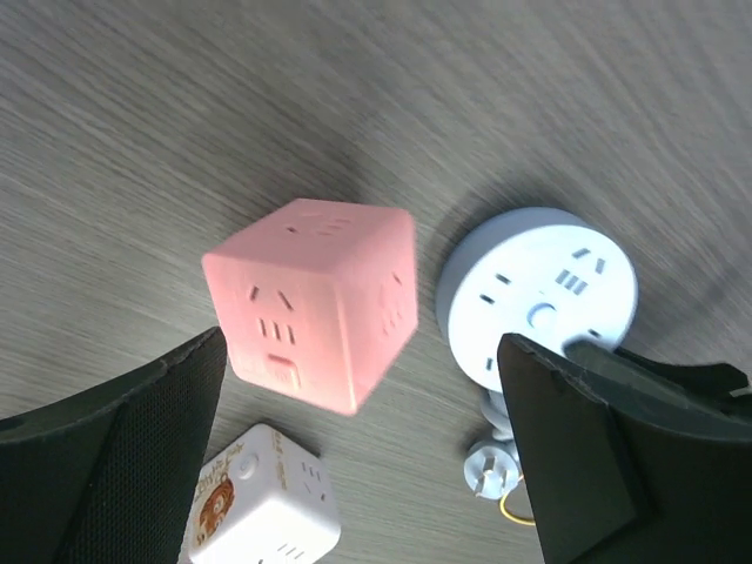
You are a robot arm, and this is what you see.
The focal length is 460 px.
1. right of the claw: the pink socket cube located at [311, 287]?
Nope
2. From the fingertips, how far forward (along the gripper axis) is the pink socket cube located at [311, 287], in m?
0.01 m more.
